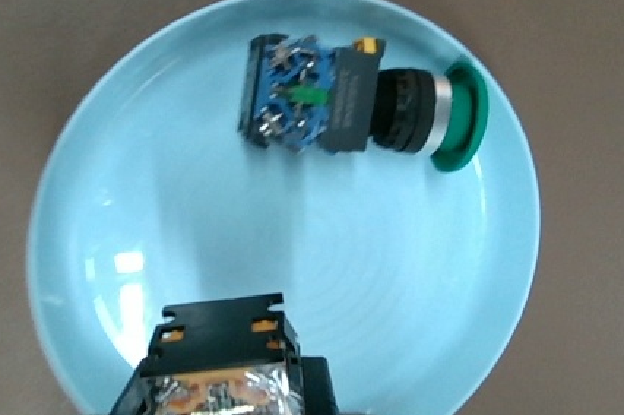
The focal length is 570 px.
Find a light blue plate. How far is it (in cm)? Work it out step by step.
Pixel: (399, 262)
Endpoints: (40, 183), (538, 236)
Size in the image = √((538 − 40)² + (236 − 183)²) = 501 px
True size ≈ 18.0 cm
Distance = focal length × true size ÷ size in the image = 570 × 18.0 ÷ 501 = 20.5 cm
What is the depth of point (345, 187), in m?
0.21
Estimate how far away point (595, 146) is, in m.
0.23
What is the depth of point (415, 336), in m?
0.24
